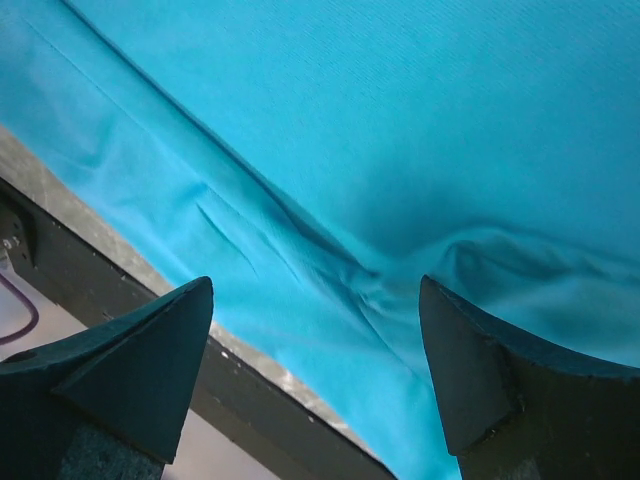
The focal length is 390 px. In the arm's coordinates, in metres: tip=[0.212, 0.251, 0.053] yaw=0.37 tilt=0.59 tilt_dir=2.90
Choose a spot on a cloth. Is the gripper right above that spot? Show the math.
Cloth: at (312, 155)
Where the gripper would land: (357, 239)
Gap right in the image: about -0.024 m
Gap up in the image: about 0.036 m
Image right, in the arm's axes = (cos(yaw), sin(yaw)) = (cos(0.37), sin(0.37)) = (0.932, 0.362)
Image up, in the arm's axes = (-sin(yaw), cos(yaw)) = (-0.362, 0.932)
Move = gap right * image right + gap up * image up = -0.024 * (0.932, 0.362) + 0.036 * (-0.362, 0.932) = (-0.035, 0.025) m
Target = tip + move = (0.212, 0.251) + (-0.035, 0.025) = (0.177, 0.276) m
Distance to move = sqrt((-0.035)^2 + 0.025^2) = 0.043 m
Lined up (within 0.02 m)? 0.043 >= 0.02, so no
